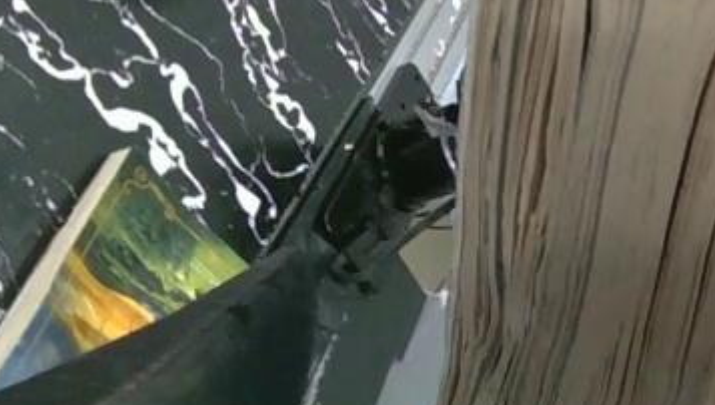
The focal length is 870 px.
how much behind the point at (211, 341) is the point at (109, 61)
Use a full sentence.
Taking the point at (211, 341) as the reference, the point at (109, 61) is farther away by 14 in.
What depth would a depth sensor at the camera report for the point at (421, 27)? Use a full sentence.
From the lens, the point at (421, 27) is about 29 in away.
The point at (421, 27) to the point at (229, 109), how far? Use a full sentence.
Between the point at (421, 27) and the point at (229, 109), the distance is 11 in.
